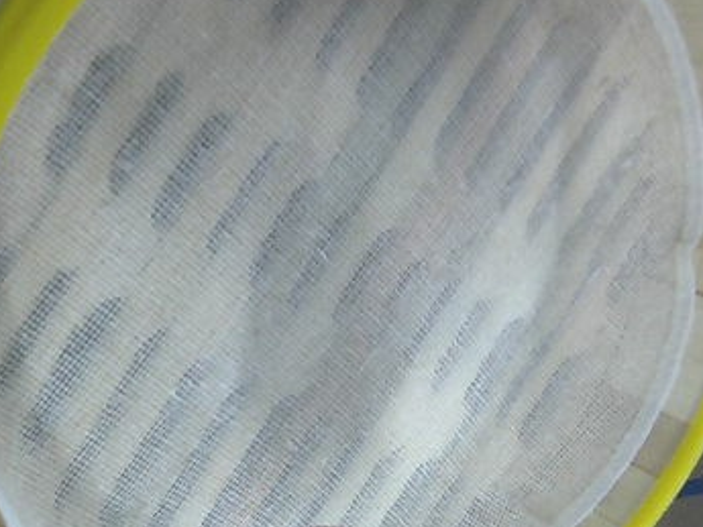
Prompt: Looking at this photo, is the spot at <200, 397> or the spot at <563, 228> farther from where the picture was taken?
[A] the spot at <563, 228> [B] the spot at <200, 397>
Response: A

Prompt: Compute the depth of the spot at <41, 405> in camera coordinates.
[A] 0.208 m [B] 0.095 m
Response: A

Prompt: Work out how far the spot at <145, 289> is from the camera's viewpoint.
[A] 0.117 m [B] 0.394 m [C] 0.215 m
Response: C

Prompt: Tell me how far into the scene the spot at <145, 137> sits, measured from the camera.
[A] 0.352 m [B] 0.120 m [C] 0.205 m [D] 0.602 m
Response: C

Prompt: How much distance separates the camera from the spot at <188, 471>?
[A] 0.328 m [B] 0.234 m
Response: B

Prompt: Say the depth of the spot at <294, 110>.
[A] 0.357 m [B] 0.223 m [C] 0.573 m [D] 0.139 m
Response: B

